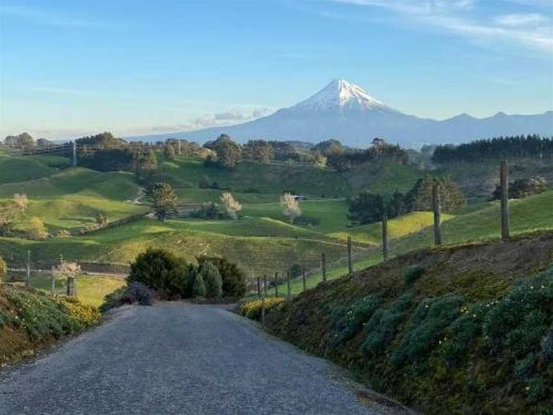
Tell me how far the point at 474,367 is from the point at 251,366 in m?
6.97

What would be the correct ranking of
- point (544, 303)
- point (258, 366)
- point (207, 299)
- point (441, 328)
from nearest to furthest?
1. point (544, 303)
2. point (441, 328)
3. point (258, 366)
4. point (207, 299)

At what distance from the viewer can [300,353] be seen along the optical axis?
67.4ft

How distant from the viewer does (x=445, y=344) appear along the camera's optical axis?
12859 millimetres

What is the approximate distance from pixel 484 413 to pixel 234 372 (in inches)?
278

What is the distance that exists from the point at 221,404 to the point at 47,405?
332cm

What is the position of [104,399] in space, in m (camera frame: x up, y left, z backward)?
(-3.82, 3.41, -12.16)

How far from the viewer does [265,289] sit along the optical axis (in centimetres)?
5988

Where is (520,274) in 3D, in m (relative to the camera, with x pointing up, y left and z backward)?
(-1.64, -5.97, -15.02)

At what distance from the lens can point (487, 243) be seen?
1934 centimetres

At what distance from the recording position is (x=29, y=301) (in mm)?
25156

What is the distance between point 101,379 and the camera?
14.4 meters

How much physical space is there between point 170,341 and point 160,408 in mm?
12075

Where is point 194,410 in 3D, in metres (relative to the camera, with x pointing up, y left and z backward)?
(-3.77, 1.52, -11.40)

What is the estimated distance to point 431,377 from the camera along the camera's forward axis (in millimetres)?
12742

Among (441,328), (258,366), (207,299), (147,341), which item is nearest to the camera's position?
(441,328)

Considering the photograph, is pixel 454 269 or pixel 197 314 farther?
pixel 197 314

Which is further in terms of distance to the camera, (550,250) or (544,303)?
(550,250)

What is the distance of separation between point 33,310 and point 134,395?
13205mm

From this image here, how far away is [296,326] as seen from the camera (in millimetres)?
26172

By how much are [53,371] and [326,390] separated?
285 inches

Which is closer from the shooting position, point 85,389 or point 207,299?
point 85,389

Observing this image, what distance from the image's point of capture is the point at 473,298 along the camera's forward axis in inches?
579
